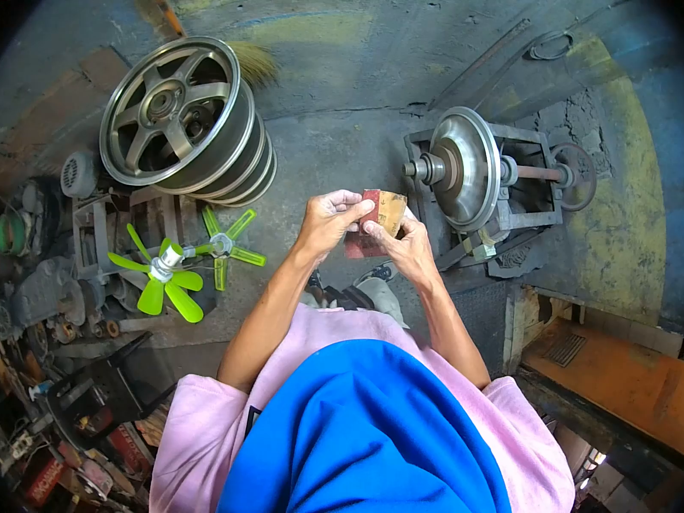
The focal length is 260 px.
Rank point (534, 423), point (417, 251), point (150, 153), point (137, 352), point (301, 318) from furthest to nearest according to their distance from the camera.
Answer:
point (137, 352) > point (150, 153) > point (301, 318) > point (417, 251) > point (534, 423)

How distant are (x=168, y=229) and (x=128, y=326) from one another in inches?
20.31

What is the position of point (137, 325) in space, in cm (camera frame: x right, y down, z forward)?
(-96.3, 31.1, 92.3)

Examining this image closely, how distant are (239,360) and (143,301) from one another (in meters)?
0.48

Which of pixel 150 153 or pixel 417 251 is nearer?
pixel 417 251

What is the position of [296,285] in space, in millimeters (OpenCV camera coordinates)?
(-65, 41, 368)

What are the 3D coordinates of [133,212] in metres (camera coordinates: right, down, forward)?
(-1.260, -0.280, 1.205)

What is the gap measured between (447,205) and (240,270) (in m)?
1.06

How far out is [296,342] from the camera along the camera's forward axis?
370 mm

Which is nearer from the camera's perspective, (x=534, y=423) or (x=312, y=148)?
(x=534, y=423)

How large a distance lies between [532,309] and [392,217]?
1.78 m

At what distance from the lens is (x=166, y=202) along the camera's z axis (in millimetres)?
947

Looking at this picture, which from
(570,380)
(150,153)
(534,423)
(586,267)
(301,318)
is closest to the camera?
(534,423)

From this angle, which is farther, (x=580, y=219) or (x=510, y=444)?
(x=580, y=219)

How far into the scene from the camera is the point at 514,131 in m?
0.75

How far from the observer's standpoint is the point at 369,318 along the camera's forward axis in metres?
0.46

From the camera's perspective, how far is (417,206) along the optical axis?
4.590ft

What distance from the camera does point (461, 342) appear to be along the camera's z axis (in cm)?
36.2

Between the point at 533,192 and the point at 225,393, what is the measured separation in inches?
60.29

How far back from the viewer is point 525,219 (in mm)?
764

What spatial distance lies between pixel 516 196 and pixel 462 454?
1.54 m

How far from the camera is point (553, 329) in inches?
57.28

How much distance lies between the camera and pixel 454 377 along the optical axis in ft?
0.99
